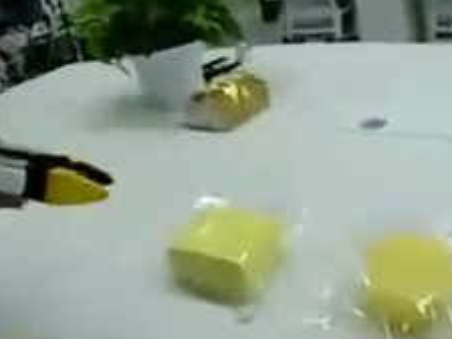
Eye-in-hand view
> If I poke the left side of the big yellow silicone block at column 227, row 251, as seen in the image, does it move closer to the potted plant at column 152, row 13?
no
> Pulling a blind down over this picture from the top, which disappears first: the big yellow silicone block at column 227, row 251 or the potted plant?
the potted plant
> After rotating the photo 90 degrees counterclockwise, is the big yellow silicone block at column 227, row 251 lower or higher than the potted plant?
higher
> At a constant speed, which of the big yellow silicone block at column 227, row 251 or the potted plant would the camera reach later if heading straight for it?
the potted plant
